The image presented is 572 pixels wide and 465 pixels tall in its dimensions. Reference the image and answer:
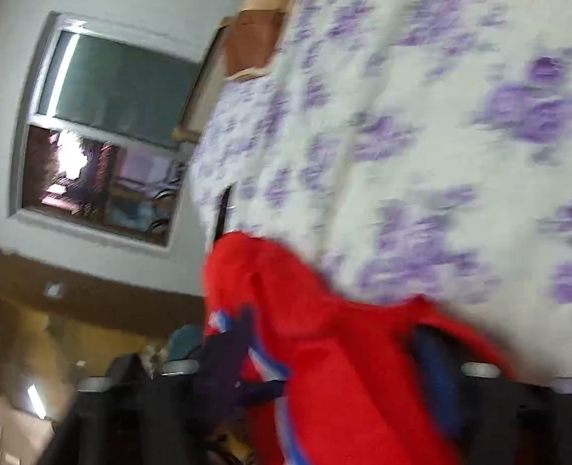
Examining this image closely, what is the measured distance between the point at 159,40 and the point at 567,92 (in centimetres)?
158.9

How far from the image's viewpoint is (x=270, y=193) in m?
0.325

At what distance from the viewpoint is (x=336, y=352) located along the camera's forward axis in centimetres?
15.0

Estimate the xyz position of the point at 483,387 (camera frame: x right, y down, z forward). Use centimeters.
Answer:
(4.9, 4.0, 6.0)

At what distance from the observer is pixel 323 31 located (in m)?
0.308

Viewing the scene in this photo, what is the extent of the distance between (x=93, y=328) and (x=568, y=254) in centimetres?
171.1

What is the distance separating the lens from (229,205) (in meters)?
0.410

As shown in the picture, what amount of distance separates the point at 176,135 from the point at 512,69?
60.14 inches

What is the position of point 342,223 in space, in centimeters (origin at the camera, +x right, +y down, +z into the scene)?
(4.0, -0.6, 21.6)

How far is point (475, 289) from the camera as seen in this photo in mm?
122

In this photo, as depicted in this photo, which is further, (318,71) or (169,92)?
(169,92)

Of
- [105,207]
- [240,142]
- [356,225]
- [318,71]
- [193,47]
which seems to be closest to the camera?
[356,225]

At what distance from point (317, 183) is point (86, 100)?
1.589 meters

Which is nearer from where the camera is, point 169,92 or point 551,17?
point 551,17

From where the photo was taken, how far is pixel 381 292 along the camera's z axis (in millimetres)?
167

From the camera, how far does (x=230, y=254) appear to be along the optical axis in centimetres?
26.1

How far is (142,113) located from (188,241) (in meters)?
0.761

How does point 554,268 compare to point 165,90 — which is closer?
point 554,268

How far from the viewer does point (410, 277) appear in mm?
154

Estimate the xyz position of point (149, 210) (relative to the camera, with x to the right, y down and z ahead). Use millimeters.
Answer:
(-857, -134, 1799)

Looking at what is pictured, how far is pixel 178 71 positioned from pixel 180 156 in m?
0.447

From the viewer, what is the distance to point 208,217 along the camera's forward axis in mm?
473

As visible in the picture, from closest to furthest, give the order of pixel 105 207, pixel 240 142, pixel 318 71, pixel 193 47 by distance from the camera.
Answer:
pixel 318 71 < pixel 240 142 < pixel 193 47 < pixel 105 207
